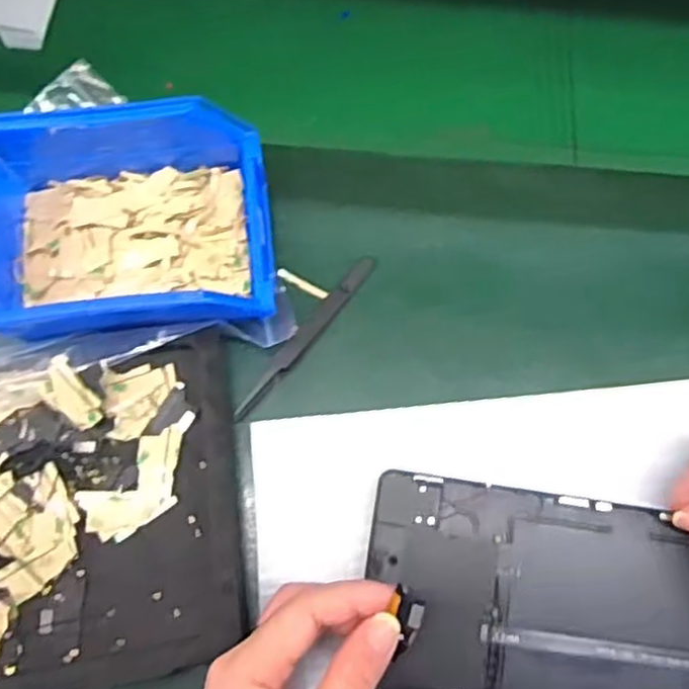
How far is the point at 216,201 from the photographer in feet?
1.299

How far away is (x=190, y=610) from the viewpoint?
34.9 cm

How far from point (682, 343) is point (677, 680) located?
16.9 cm

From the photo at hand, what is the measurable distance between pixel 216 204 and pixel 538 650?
280 mm

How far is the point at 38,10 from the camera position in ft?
1.568

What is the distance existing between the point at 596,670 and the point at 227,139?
0.325 metres

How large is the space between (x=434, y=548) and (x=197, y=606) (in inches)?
4.47

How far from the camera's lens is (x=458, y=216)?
0.405 metres

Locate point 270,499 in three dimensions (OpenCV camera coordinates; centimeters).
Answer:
(-3.6, 7.6, 37.1)

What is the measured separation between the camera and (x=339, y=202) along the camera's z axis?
0.413 m

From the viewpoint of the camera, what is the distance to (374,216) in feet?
1.346

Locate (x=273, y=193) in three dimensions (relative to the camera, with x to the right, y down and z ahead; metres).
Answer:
(-0.040, -0.091, 0.413)

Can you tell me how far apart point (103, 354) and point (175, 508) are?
85mm

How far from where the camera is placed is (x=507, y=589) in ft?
1.120

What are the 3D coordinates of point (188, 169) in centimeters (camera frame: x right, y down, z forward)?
(-8.7, -10.2, 40.1)

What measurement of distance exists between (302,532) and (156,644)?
81 millimetres

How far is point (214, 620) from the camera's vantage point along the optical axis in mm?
336

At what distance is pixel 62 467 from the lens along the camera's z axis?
14.42 inches
